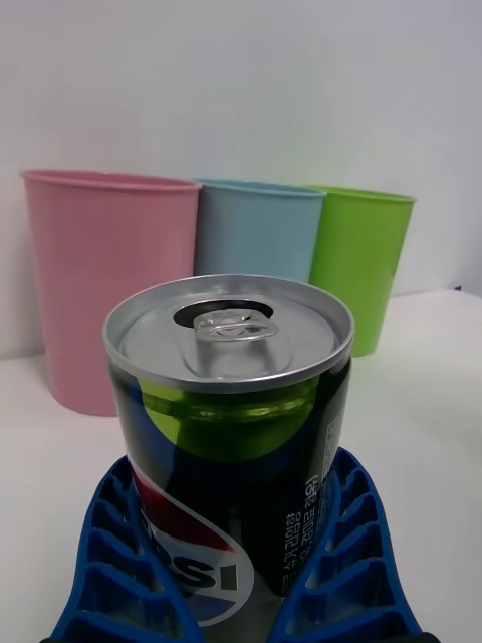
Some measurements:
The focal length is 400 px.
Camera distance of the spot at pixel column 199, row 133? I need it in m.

Around 0.498 m.

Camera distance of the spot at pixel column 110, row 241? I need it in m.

Around 0.332 m.

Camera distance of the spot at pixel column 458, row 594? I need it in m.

Around 0.254 m.

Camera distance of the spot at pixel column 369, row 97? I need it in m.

Around 0.611 m.

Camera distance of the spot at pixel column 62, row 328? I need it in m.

Around 0.370 m.

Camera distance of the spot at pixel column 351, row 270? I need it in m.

Around 0.520 m.

